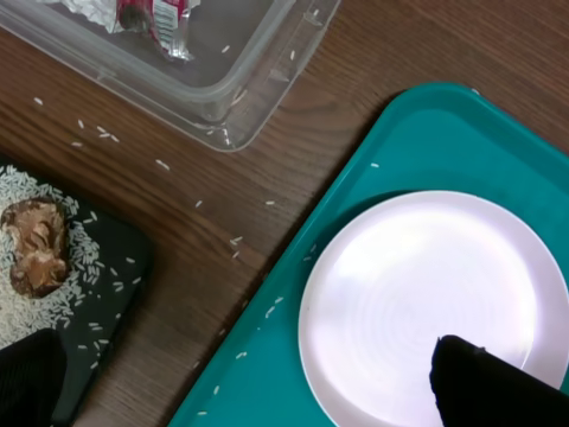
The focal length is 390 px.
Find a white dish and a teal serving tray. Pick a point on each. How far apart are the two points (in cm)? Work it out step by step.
White dish: at (436, 268), depth ≈ 27.7 cm
Teal serving tray: at (445, 142), depth ≈ 27.8 cm
Difference across the image ≈ 9.1 cm
Depth difference = 27.8 - 27.7 = 0.1 cm
Straight-line distance = sqrt(difference across the image^2 + depth difference^2) = sqrt(9.1^2 + 0.1^2) = 9.1 cm
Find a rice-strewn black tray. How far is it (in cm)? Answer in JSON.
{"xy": [121, 239], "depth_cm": 27.1}
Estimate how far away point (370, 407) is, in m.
0.276
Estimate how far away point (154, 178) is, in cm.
27.4
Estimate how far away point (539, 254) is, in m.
0.271
